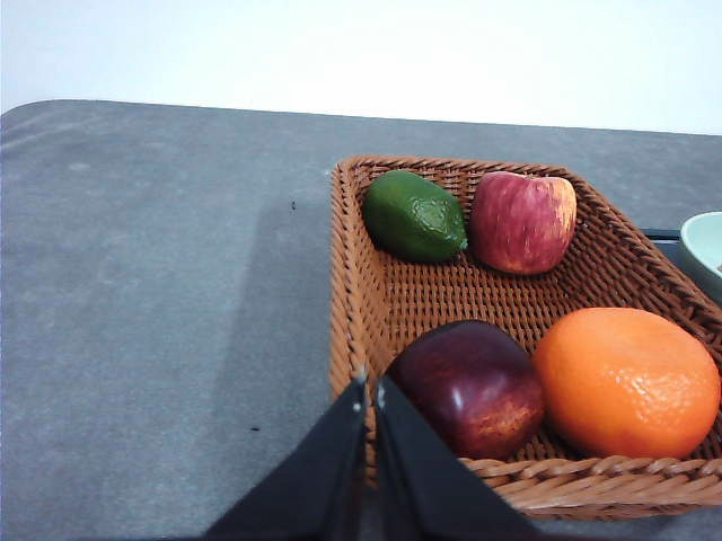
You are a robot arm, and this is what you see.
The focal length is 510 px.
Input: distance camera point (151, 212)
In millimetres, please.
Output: About 435 millimetres.
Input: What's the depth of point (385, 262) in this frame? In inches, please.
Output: It's about 14.7 inches away.
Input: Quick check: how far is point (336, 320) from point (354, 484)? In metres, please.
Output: About 0.139 metres.
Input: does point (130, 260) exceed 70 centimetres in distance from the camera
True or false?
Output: False.
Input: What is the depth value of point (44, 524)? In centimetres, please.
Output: The camera is 20.8 centimetres from point (44, 524).
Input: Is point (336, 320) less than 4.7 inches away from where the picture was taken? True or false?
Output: False.
